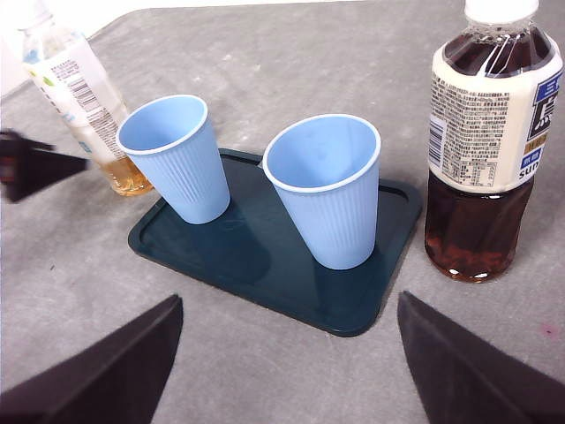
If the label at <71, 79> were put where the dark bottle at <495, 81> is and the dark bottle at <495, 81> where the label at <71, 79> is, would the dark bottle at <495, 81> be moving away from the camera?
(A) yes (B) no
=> A
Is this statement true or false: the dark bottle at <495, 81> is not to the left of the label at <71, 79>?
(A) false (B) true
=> B
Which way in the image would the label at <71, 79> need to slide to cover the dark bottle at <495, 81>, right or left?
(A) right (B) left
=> A
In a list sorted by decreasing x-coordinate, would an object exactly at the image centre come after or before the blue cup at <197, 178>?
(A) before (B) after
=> A
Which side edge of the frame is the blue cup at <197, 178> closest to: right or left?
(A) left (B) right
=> A
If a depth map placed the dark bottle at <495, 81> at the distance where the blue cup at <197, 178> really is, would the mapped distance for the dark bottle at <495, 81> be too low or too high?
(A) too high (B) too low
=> A
